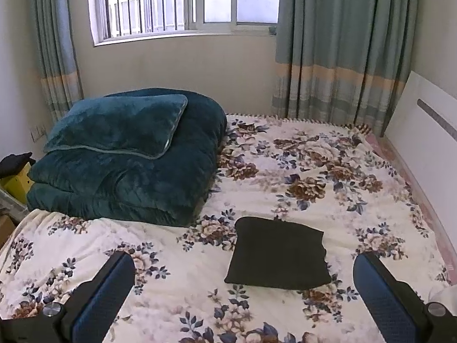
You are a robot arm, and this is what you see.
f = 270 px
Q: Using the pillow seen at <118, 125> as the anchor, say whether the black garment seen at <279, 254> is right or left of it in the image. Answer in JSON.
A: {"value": "right"}
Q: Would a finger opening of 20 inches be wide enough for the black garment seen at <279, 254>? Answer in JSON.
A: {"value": true}
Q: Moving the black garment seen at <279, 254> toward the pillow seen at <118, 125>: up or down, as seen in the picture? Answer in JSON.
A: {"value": "up"}
